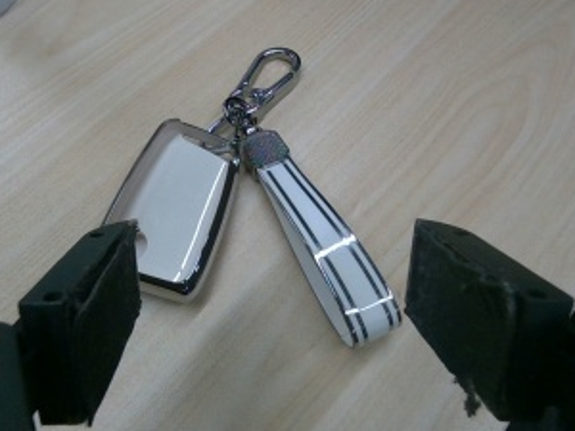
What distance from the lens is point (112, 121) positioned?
17.9cm

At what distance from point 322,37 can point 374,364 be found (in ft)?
0.507

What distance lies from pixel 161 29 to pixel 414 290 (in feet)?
0.596

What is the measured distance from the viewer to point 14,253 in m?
0.149

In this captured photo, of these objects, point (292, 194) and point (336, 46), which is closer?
point (292, 194)

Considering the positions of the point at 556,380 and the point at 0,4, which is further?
the point at 0,4

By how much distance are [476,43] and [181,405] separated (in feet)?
0.687

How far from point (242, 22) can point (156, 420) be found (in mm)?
186

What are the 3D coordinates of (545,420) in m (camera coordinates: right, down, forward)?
(0.041, 0.033, 0.071)

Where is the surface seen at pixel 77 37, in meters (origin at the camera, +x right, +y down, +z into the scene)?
(-0.107, -0.091, 0.201)

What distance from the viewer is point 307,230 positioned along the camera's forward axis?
14.3cm

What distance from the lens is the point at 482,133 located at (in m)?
0.188

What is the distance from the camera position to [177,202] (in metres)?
0.150

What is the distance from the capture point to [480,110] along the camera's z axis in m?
0.194

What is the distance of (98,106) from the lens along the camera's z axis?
0.183m

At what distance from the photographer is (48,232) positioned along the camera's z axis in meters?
0.154

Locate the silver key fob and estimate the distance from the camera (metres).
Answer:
[177, 215], 0.148 metres

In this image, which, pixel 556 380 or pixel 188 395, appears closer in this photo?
pixel 556 380
